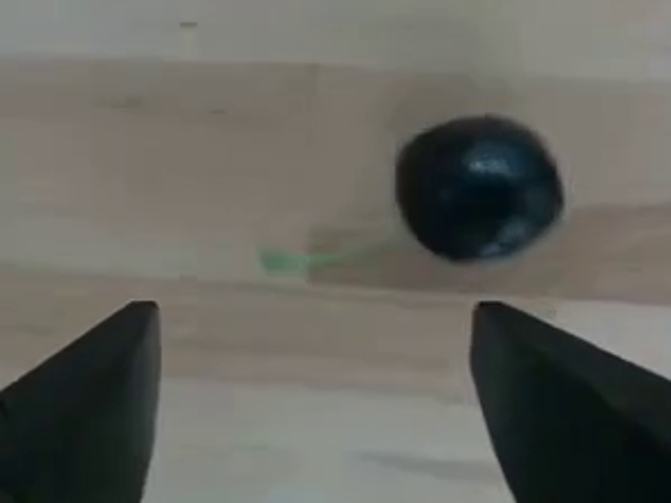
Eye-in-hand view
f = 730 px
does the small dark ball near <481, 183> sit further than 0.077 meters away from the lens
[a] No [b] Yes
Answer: b
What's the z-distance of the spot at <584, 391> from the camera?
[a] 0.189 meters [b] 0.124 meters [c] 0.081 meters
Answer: c
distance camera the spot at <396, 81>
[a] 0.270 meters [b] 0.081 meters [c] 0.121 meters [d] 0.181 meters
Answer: c
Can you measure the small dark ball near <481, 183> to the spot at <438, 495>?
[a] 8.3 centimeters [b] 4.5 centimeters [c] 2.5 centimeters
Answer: a
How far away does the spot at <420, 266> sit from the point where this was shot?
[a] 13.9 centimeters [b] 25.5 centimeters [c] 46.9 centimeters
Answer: a
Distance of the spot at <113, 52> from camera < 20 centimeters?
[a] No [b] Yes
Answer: b
